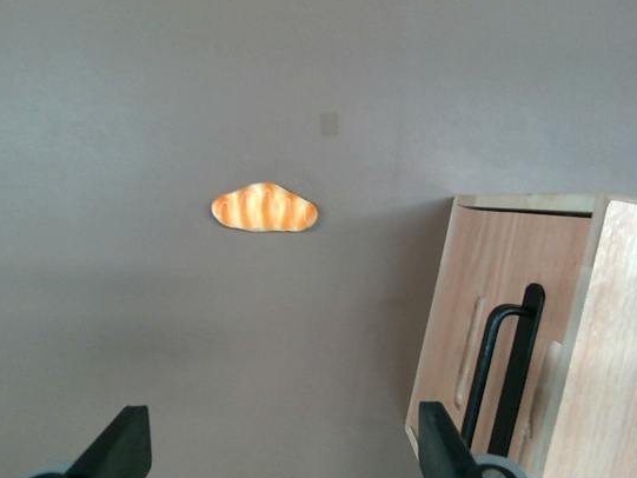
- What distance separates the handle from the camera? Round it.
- 37 cm.
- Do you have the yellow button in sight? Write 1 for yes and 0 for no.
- 0
